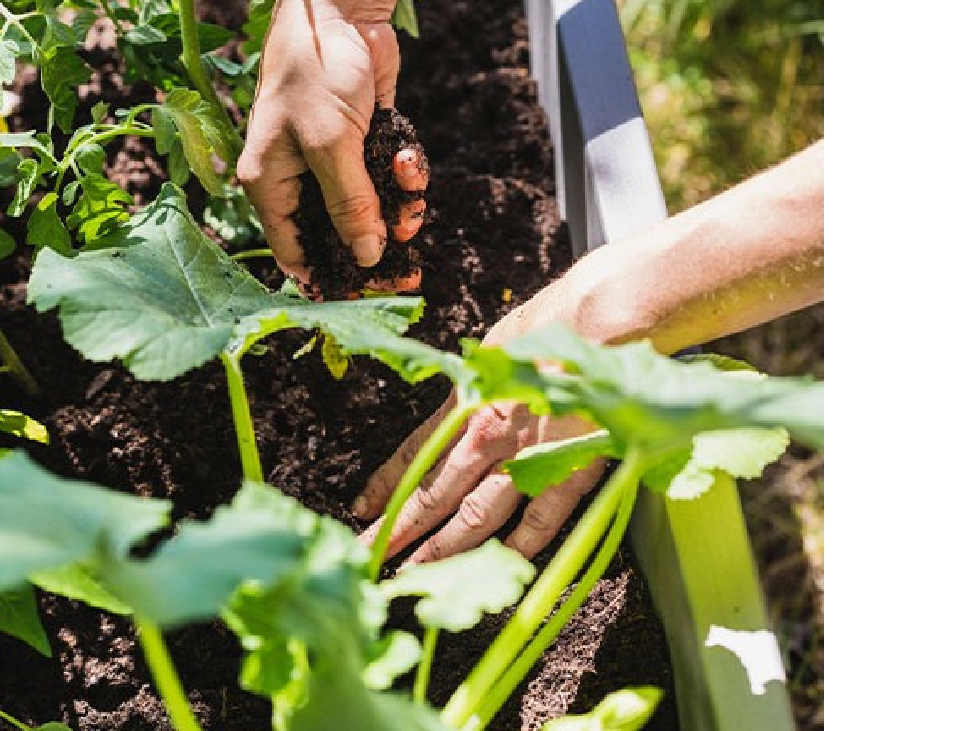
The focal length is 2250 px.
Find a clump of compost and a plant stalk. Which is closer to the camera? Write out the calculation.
Clump of compost: at (393, 202), depth ≈ 103.8 cm
Plant stalk: at (543, 594), depth ≈ 88.3 cm
Compare the depths: 88.3 < 103.8
Closer to the camera: plant stalk
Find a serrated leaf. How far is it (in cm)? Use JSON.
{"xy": [198, 302], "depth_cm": 93.3}
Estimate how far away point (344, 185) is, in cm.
101.1
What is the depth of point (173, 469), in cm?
108.0
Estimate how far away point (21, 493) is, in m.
0.782
